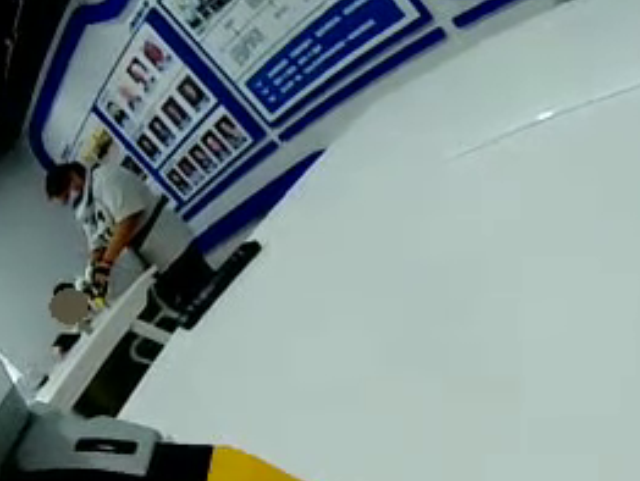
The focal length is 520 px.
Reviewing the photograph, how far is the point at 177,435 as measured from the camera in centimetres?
40.1

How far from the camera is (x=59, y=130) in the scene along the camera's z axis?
12.916ft

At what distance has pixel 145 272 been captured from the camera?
2.24m

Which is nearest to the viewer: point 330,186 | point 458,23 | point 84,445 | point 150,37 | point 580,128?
point 84,445

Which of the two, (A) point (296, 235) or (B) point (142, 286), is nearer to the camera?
(A) point (296, 235)

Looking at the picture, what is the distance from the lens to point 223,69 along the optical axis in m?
2.81

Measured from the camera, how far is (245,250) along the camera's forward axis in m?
0.73

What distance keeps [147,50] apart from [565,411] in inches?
130.07

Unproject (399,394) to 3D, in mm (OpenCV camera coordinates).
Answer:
(37, 72, 233)

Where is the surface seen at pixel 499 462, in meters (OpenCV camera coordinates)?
(0.061, 0.076, 0.158)

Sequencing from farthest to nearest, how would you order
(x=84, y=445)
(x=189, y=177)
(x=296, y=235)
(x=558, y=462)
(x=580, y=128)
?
1. (x=189, y=177)
2. (x=296, y=235)
3. (x=580, y=128)
4. (x=84, y=445)
5. (x=558, y=462)

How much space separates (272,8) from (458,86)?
198.9 centimetres

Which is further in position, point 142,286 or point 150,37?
point 150,37

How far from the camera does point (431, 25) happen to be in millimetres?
2124

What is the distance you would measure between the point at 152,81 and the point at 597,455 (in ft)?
11.15

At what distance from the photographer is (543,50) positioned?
599 millimetres

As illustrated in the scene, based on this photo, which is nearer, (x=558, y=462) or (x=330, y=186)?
(x=558, y=462)

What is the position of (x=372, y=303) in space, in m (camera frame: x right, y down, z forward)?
(0.034, 0.041, 0.332)

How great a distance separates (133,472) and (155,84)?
333.9 cm

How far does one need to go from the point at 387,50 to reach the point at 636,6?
1.87 metres

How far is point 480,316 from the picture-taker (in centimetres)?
23.7

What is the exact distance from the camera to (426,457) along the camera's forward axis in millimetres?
186

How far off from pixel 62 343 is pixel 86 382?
1.38m
